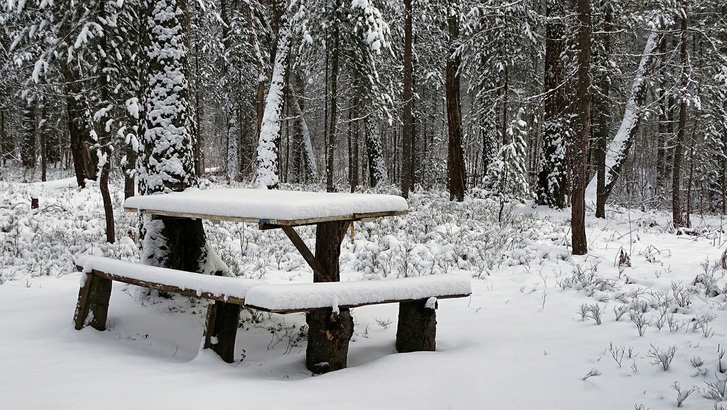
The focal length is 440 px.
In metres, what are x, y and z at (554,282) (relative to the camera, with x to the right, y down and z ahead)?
(2.80, 1.14, 6.48)

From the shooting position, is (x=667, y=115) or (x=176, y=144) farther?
(x=667, y=115)

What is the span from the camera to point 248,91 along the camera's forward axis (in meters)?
21.0

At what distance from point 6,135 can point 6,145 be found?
2410 millimetres

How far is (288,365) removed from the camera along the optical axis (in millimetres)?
4234

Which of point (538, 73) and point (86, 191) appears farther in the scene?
point (538, 73)

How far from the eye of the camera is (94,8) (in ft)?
25.9

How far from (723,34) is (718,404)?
19.2 meters

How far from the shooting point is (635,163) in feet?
121

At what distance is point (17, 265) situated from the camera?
7.14m

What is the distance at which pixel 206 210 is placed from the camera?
4285mm

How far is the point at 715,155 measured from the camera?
20.2 m

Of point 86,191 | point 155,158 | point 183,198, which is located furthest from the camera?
point 86,191

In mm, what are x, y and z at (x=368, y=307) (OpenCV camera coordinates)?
(69, 1370, 5941)

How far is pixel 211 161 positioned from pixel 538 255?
41102 millimetres

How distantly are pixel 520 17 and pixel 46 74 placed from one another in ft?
35.3

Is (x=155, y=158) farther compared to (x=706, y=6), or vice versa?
(x=706, y=6)

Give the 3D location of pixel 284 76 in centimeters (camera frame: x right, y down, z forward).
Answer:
(-233, -378, 1306)

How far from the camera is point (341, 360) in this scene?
4078mm

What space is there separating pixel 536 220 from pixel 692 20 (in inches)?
546

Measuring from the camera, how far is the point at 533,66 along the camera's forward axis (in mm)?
18719

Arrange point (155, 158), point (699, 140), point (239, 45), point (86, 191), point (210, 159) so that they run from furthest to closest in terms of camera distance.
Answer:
1. point (210, 159)
2. point (699, 140)
3. point (239, 45)
4. point (86, 191)
5. point (155, 158)

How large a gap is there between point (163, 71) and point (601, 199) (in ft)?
40.4
